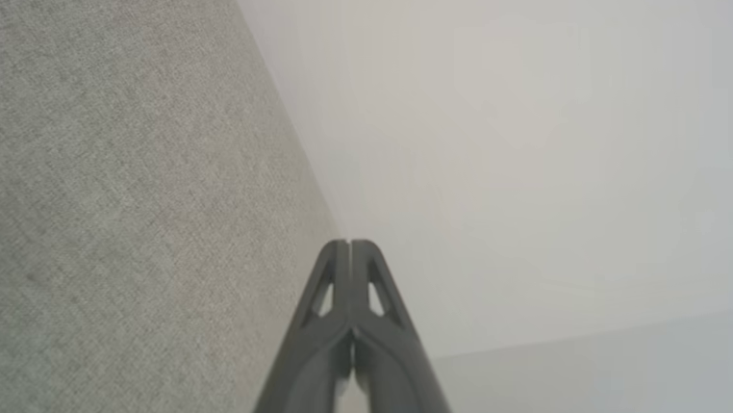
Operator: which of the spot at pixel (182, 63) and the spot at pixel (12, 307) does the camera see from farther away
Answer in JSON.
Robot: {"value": "spot at pixel (182, 63)"}
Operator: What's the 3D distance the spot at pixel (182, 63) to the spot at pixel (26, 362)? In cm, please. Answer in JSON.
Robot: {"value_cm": 17.8}
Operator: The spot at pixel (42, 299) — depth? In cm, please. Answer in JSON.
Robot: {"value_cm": 15.9}
